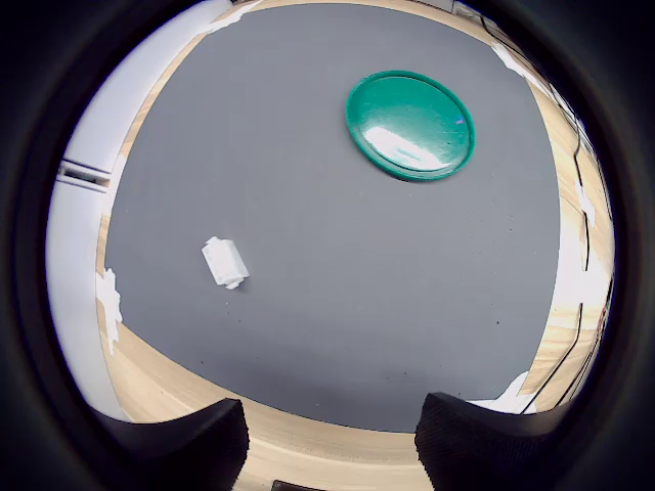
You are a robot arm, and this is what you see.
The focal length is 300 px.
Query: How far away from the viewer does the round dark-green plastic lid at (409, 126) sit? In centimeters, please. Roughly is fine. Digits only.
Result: 15
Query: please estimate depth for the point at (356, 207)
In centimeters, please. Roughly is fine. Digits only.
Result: 16
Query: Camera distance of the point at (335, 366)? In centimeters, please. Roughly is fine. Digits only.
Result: 16
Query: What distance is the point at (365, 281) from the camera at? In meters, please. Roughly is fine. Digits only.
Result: 0.16
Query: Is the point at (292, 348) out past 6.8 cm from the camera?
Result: yep
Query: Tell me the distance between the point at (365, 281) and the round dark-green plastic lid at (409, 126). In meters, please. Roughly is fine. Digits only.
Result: 0.10
